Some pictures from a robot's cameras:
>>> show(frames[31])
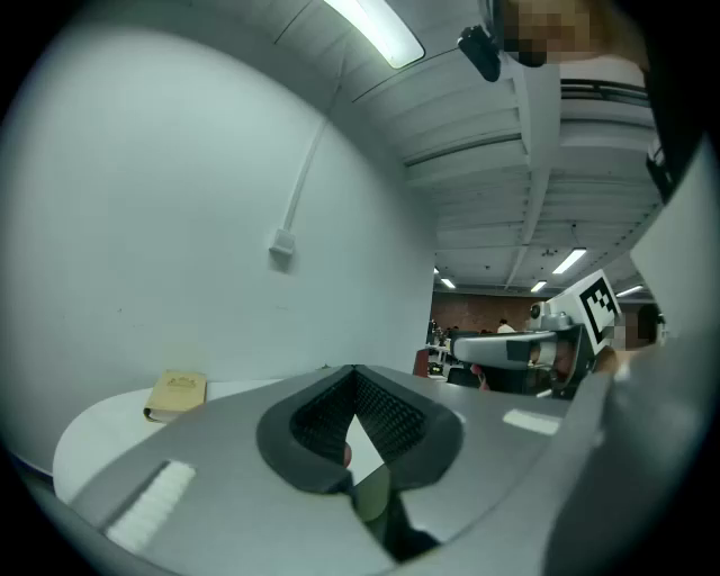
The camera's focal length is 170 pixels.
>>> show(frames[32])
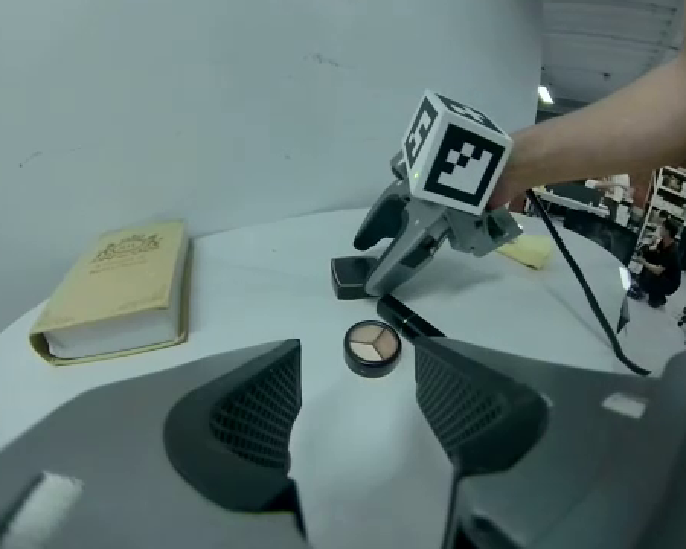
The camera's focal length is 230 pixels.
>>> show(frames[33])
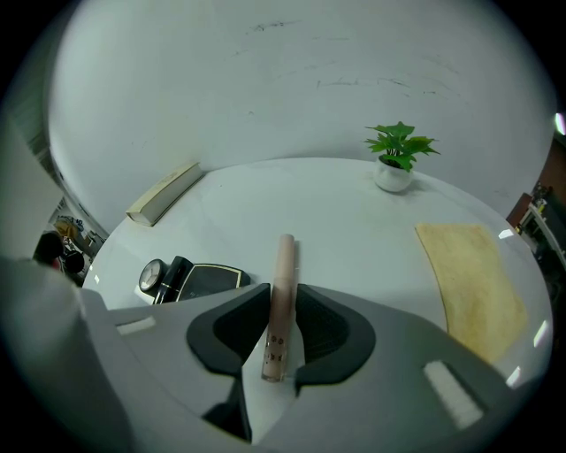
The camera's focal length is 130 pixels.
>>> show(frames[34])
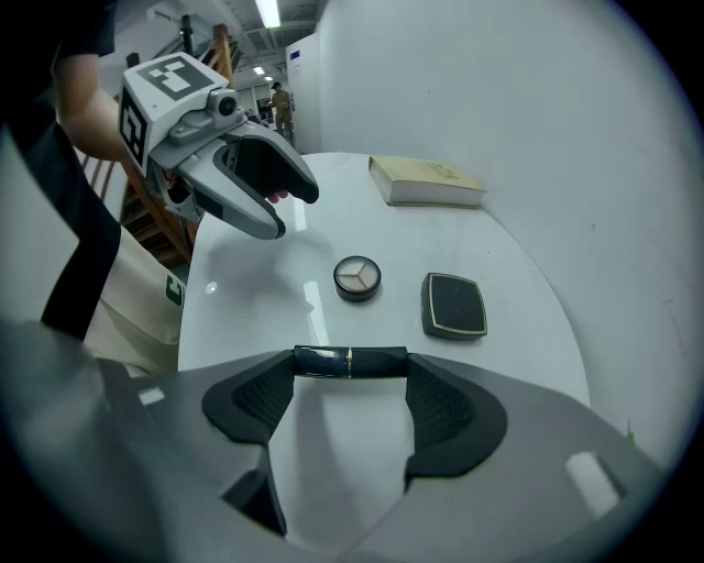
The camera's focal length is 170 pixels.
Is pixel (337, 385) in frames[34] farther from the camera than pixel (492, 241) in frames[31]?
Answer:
no
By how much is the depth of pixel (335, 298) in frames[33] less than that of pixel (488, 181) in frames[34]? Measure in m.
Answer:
0.190 meters
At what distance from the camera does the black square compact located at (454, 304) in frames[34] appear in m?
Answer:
~0.152 meters
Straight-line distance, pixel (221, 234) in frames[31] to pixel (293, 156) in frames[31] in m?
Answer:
~0.484 meters
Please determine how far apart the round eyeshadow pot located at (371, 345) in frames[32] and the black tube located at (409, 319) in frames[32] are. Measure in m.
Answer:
~0.048 meters
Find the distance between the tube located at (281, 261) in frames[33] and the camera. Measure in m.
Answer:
~0.125 meters
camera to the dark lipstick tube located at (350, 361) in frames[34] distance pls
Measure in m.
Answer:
~0.097 meters
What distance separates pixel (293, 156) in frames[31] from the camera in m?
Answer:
~0.651 meters
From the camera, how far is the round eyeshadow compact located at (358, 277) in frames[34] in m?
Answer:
~0.168 meters
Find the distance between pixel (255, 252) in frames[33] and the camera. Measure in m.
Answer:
~0.147 meters
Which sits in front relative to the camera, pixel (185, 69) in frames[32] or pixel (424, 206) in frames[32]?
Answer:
pixel (424, 206) in frames[32]
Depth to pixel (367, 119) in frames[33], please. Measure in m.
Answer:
~0.230 meters
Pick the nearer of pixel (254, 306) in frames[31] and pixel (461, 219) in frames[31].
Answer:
pixel (254, 306) in frames[31]
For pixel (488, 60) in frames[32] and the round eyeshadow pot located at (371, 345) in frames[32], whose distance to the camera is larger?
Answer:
pixel (488, 60) in frames[32]
